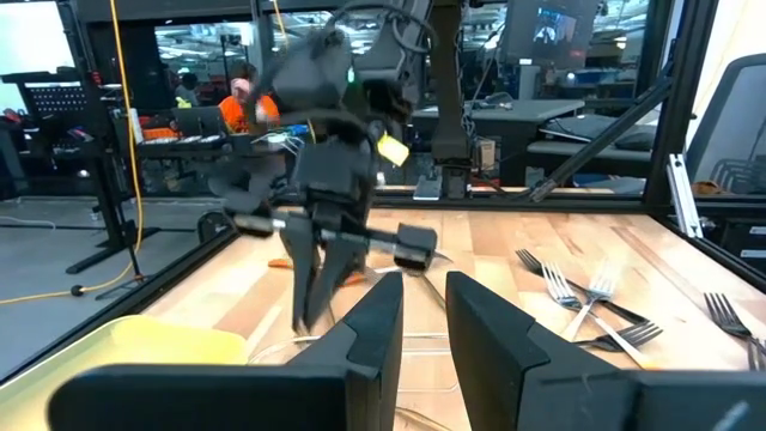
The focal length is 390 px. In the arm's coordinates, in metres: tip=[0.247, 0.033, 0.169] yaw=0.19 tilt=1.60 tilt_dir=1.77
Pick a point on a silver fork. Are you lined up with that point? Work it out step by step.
Silver fork: at (559, 289)
Going straight down, the gripper lands: below the picture
Gap right in the picture ≈ 0.189 m
Gap up in the picture ≈ 0.311 m
Picture right, in the arm's axes = (cos(yaw), sin(yaw)) = (cos(0.19), sin(0.19)) = (0.982, 0.189)
Picture up, in the arm's axes = (-sin(yaw), cos(yaw)) = (-0.189, 0.982)
Move = gap right × picture right + gap up × picture up = 0.189 × (0.982, 0.189) + 0.311 × (-0.189, 0.982) = (0.127, 0.341) m
New position = tip + move = (0.247, 0.033) + (0.127, 0.341) = (0.374, 0.374) m
Distance to move = √(0.127² + 0.341²) = 0.364 m
Lined up (within 0.02 m)? 0.364 ≥ 0.02, so no
